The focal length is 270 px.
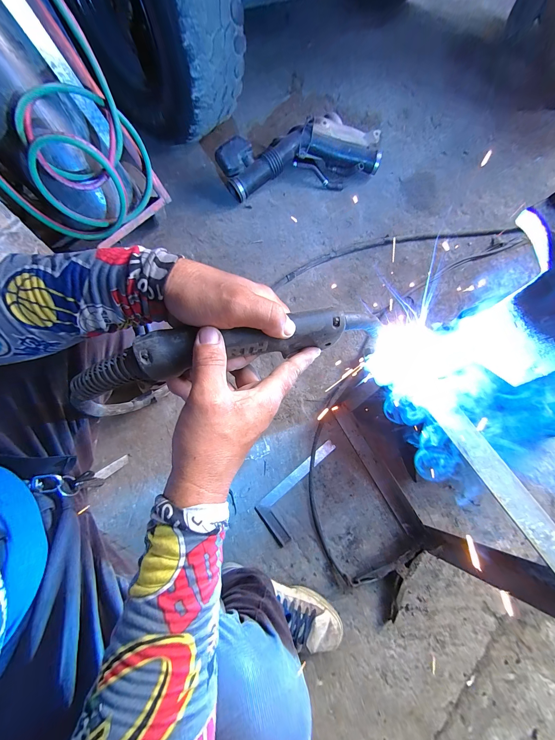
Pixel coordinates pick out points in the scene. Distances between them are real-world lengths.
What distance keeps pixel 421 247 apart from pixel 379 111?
767 millimetres

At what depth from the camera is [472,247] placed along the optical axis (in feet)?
3.032

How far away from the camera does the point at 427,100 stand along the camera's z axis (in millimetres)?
1182

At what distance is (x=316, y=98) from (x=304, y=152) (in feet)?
1.469

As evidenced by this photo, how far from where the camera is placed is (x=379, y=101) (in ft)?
3.943

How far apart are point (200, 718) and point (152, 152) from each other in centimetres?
150.8

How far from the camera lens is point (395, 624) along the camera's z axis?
22.84 inches

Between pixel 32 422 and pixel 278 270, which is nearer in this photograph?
pixel 32 422

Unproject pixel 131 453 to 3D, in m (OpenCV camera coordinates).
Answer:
(-0.391, 0.225, 0.724)

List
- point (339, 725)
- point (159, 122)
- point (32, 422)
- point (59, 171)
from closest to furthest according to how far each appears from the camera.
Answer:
point (32, 422) < point (339, 725) < point (59, 171) < point (159, 122)

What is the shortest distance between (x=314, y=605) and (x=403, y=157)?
1.504 m

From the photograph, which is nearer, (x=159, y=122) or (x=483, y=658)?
(x=483, y=658)

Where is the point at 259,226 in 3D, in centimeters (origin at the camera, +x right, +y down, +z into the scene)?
(-6.4, -51.7, 96.9)

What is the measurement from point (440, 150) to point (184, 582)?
1.538 m

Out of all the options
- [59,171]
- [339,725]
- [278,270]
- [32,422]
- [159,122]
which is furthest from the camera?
[159,122]

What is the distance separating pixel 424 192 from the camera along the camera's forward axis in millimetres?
1017

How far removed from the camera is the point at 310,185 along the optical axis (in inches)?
40.04

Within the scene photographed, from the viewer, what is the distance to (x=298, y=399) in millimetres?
758

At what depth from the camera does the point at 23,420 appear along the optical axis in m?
0.309

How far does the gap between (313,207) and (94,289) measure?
967 millimetres

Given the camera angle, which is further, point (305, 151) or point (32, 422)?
point (305, 151)

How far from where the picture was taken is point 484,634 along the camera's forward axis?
589mm

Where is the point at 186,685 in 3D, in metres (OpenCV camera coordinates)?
(-0.052, 0.179, 0.153)
